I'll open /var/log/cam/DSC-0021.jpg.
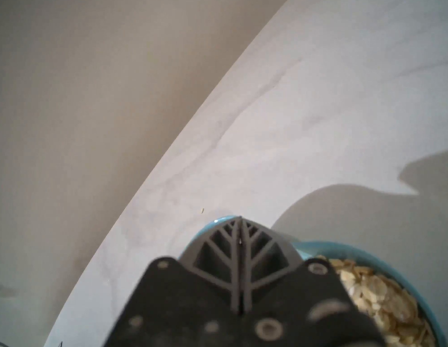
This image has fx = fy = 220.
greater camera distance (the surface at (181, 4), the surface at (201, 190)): The surface at (181, 4)
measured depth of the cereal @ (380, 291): 72 millimetres
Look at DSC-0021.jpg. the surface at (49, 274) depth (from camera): 965 millimetres
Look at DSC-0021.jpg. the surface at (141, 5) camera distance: 649 millimetres
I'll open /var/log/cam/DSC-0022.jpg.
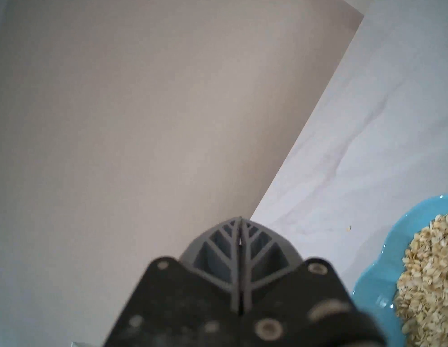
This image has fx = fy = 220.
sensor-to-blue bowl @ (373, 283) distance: 184 millimetres
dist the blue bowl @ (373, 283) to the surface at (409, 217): 71 millimetres
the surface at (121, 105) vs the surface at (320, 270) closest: The surface at (320, 270)
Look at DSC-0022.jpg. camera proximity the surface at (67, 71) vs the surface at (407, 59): The surface at (407, 59)
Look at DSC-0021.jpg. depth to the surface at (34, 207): 827 millimetres
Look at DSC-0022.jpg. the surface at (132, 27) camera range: 792 millimetres
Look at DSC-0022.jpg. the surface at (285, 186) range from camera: 632 millimetres
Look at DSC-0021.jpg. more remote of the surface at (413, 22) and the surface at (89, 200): The surface at (89, 200)
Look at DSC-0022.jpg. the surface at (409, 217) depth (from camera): 175 millimetres
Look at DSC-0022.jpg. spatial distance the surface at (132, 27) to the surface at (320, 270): 1022 millimetres
